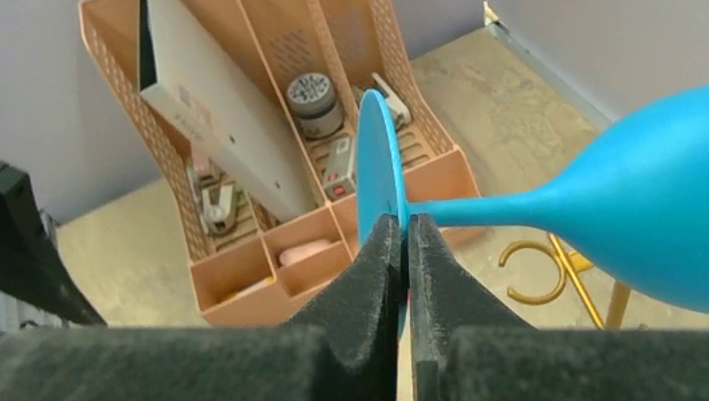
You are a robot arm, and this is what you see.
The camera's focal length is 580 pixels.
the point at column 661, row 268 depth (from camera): 5.6 inches.
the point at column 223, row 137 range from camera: 22.0 inches.
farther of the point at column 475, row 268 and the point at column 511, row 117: The point at column 511, row 117.
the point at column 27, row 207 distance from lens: 14.1 inches.
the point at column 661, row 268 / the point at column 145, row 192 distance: 31.6 inches.
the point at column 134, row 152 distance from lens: 33.8 inches.
